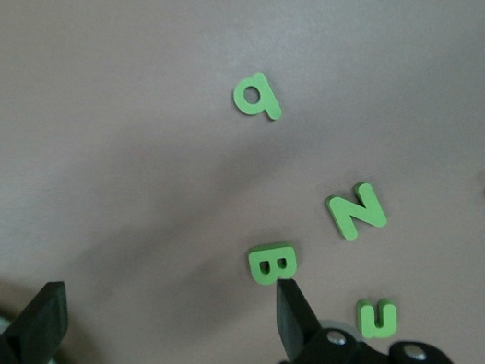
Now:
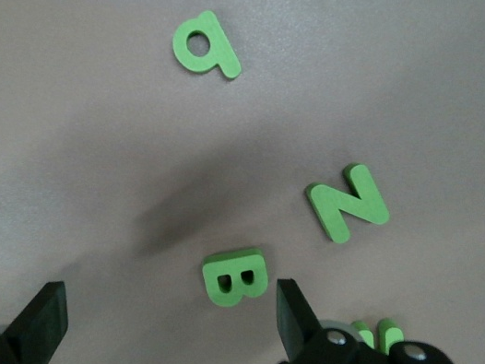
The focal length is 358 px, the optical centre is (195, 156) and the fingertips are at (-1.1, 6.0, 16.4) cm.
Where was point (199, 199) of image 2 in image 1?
[247, 204]
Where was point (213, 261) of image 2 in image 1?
[257, 251]
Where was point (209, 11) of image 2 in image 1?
[261, 73]
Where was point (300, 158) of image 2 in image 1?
[322, 177]
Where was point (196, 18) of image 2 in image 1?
[251, 77]
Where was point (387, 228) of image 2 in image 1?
[385, 230]
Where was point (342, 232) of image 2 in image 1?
[352, 232]
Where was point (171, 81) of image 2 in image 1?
[229, 120]
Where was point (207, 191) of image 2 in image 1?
[253, 198]
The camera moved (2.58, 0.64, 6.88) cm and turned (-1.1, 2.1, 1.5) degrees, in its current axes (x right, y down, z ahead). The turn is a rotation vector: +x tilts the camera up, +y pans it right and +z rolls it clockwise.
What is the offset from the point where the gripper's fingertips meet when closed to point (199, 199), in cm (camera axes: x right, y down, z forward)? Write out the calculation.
In image 1: (247, 204)
Lens distortion: small
With the camera's turn undone = (247, 204) rotated by (1.1, -2.1, -1.5) degrees = (235, 196)
Shift in x = 235 - 199 = 36 px
Pixels from centre = 235 - 195 = 40 px
Depth = (focal length · move right - pixels from centre · move ahead) / shift = (358 · 2.58 - 40 · 6.88) / 36 = (923.64 - 275.2) / 36 = 648.44 / 36 = 18.0 cm
Right of the camera = (x - centre x) · depth / focal length = (199 - 195) · 18.0 / 358 = 0.2 cm
Down from the camera = (y - centre y) · depth / focal length = (199 - 156) · 18.0 / 358 = 2.2 cm
Offset = (right, down, depth) - fingertips = (0.2, 2.2, 18.0) - (-1.1, 6.0, 16.4) = (1.3, -3.8, 1.6) cm
Between the fingers? no
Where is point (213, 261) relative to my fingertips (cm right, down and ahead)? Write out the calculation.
In image 1: (257, 251)
Lens distortion: small
With the camera's turn undone = (257, 251) rotated by (1.1, -2.1, -1.5) degrees = (246, 242)
Shift in x = 246 - 213 = 33 px
Pixels from centre = 246 - 195 = 51 px
Depth = (focal length · move right - pixels from centre · move ahead) / shift = (358 · 2.58 - 51 · 6.88) / 33 = (923.64 - 350.88) / 33 = 572.76 / 33 = 17.4 cm
Right of the camera = (x - centre x) · depth / focal length = (213 - 195) · 17.4 / 358 = 0.9 cm
Down from the camera = (y - centre y) · depth / focal length = (261 - 156) · 17.4 / 358 = 5.1 cm
Offset = (right, down, depth) - fingertips = (0.9, 5.1, 17.4) - (-1.1, 6.0, 16.4) = (2.0, -0.9, 1.0) cm
Between the fingers? maybe
